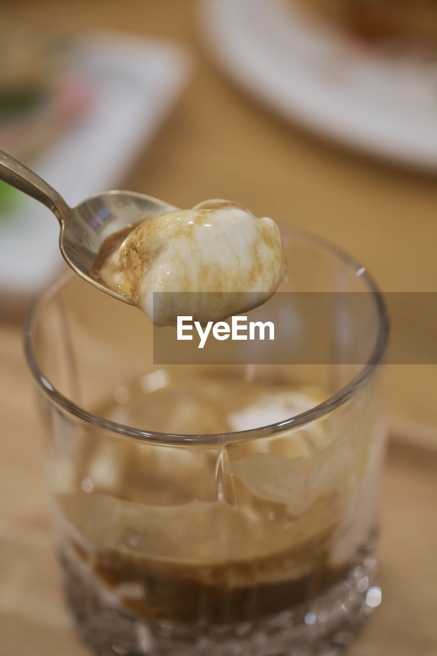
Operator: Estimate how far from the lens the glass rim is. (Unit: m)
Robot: 0.231 meters
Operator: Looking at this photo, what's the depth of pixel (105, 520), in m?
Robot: 0.255 meters
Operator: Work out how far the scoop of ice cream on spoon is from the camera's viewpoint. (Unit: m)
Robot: 0.241 meters
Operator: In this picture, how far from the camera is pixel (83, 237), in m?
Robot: 0.269 meters
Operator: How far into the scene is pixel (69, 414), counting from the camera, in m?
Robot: 0.245 meters
